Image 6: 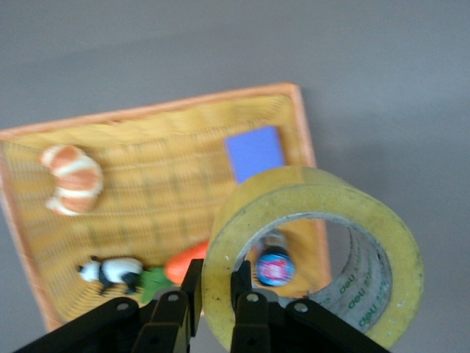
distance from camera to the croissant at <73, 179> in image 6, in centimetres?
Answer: approximately 37.0 cm
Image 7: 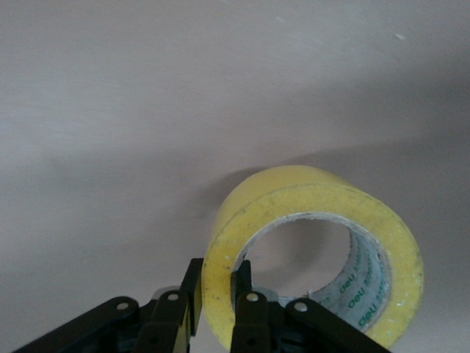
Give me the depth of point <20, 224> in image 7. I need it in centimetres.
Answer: approximately 23.5 cm
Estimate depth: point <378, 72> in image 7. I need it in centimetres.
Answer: approximately 21.3 cm
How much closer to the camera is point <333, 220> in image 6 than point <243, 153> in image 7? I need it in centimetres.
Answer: 8.8 cm
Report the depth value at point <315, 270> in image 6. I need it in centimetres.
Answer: approximately 37.9 cm
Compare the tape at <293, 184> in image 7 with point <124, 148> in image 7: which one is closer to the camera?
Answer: the tape at <293, 184> in image 7
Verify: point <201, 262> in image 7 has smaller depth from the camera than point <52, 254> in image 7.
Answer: yes
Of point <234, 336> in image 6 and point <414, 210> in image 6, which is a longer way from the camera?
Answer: point <414, 210> in image 6
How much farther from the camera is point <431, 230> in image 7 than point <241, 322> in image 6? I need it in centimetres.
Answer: 14.5 cm
